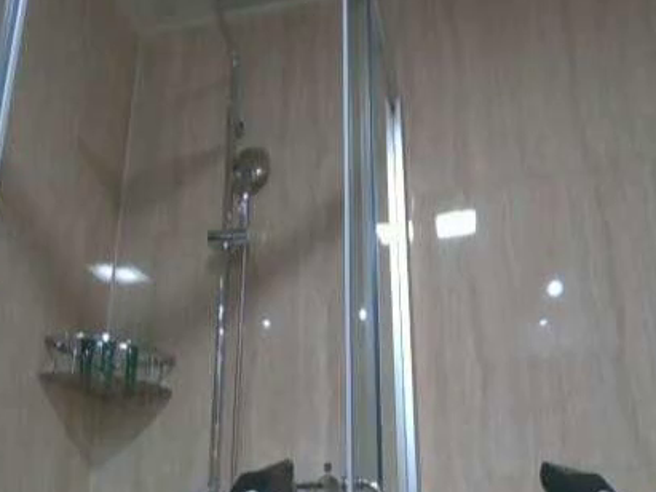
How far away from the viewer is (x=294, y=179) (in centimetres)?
158.2

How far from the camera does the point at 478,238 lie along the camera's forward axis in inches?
54.51

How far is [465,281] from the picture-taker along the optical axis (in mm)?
1355

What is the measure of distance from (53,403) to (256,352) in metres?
0.499

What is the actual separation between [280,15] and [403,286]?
0.847 meters

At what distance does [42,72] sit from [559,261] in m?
1.387

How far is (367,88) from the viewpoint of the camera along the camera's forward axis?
1116 millimetres

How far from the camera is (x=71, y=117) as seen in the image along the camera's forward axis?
5.055ft

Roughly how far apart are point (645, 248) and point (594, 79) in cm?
41.0

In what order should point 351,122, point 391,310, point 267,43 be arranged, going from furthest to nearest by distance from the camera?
point 267,43 > point 391,310 > point 351,122

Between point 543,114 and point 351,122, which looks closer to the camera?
point 351,122

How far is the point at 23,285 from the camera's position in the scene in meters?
1.313

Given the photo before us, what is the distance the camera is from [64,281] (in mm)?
1445

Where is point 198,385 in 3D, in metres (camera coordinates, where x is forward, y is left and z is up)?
(1.452, 0.351, -0.290)

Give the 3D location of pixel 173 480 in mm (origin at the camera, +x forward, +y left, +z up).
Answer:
(1386, 405, -464)

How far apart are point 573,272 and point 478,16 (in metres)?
0.682

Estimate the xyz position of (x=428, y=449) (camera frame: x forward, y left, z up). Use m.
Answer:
(1.248, -0.249, -0.380)

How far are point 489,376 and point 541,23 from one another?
837 millimetres

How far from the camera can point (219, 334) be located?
4.845 ft

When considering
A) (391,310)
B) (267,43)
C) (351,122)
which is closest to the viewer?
(351,122)

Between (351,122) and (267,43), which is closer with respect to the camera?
(351,122)

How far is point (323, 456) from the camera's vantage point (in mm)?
1315
